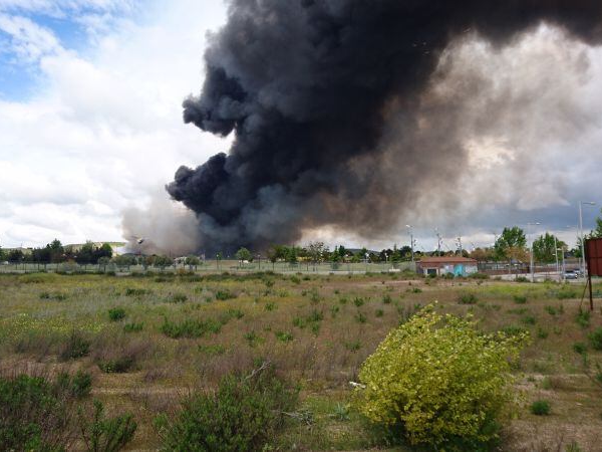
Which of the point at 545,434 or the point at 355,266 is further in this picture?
the point at 355,266

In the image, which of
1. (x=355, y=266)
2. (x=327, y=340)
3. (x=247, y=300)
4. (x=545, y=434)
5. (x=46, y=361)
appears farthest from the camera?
(x=355, y=266)

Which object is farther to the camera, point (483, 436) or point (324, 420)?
point (324, 420)

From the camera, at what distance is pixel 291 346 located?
39.8ft

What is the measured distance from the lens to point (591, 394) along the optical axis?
8.73 m

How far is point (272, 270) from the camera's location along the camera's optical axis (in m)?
66.7

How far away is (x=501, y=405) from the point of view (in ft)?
17.8

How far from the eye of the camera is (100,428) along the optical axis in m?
4.83

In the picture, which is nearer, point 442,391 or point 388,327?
point 442,391

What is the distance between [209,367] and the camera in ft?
29.5

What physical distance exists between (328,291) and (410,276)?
26942mm

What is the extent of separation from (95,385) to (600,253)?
19.2m

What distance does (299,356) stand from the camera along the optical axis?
35.1 feet

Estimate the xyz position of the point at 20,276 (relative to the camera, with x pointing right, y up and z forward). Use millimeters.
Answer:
(-32464, -5895, 49243)

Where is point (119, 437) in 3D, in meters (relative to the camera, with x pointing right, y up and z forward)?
(-2.12, -2.48, 5.06)

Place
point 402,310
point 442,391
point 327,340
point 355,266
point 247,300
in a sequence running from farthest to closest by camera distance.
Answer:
point 355,266 → point 247,300 → point 402,310 → point 327,340 → point 442,391

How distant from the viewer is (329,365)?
10.1m

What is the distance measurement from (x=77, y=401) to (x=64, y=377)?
1.52ft

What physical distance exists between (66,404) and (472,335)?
577 cm

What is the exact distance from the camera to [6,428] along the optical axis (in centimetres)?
445

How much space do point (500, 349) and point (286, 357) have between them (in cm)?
594

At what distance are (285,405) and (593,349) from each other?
36.6 ft

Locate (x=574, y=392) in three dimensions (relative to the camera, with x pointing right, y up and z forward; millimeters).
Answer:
(5206, -3183, 8872)
